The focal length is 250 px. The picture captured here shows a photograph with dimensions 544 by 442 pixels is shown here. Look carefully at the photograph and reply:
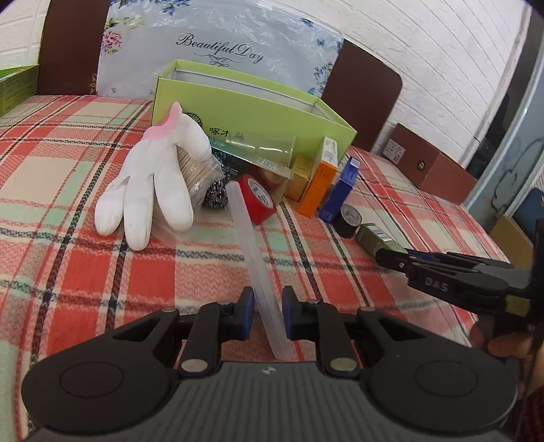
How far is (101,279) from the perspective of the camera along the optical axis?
14.1cm

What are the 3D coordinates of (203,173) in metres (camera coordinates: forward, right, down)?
(0.207, -0.056, -0.049)

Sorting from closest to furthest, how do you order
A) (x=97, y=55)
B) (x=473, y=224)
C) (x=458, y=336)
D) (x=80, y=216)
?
(x=80, y=216)
(x=458, y=336)
(x=97, y=55)
(x=473, y=224)

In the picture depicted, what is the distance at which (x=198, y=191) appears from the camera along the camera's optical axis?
20.7 centimetres

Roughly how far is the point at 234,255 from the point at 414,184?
0.543 m

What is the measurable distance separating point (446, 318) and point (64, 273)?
1.229ft

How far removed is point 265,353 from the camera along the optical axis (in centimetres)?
14.6

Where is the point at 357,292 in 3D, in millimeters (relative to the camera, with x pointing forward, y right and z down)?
(217, 82, 57)

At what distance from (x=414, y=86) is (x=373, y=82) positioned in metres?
0.164

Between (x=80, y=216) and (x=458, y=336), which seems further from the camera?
(x=458, y=336)

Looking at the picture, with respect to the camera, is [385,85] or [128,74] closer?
[128,74]

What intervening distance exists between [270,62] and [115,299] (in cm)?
49.3

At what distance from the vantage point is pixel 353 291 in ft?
0.713

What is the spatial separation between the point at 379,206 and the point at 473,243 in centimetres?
35.4

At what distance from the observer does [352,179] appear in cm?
26.7

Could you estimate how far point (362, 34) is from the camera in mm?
424

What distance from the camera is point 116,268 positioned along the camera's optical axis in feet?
0.497

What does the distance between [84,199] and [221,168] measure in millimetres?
131

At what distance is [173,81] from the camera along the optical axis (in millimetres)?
234

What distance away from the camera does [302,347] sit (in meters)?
0.155

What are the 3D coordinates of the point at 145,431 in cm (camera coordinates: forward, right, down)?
(3.4, -2.5, 4.0)

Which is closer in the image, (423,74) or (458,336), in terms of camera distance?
(458,336)

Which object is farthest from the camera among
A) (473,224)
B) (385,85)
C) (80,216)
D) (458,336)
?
(473,224)
